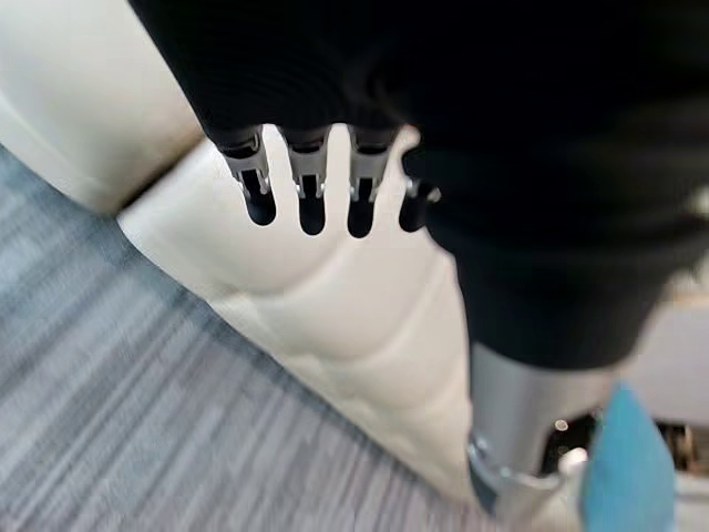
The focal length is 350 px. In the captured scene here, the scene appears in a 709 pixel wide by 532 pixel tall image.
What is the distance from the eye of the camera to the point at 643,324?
5.8 centimetres

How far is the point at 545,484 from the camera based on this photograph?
0.223 ft

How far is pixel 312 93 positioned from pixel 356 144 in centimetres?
6.0

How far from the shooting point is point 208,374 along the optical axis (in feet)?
2.195

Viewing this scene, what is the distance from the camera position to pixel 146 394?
1.925ft

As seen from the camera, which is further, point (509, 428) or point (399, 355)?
point (399, 355)

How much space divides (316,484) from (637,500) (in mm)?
794

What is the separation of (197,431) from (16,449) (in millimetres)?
256

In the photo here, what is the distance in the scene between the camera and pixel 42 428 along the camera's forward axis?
1.589ft

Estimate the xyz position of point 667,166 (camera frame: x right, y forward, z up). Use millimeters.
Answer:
(42, 47, 16)

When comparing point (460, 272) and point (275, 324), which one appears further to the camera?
point (275, 324)

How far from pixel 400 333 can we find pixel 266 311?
20.2 cm

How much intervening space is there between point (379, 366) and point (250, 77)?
504 mm

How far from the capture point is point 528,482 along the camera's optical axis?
0.227 feet

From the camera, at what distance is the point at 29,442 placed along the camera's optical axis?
0.473 meters

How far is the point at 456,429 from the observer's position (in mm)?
690

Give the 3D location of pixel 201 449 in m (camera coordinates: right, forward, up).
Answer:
(-0.307, 0.662, -0.310)

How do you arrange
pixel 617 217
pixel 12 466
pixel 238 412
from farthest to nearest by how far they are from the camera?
pixel 238 412 > pixel 12 466 > pixel 617 217

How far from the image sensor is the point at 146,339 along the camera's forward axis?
590 mm

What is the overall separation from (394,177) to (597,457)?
0.900 meters

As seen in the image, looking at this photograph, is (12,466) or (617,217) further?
(12,466)

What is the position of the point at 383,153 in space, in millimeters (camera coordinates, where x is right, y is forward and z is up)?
(8, 129, 50)

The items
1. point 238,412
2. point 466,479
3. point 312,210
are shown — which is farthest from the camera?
point 466,479
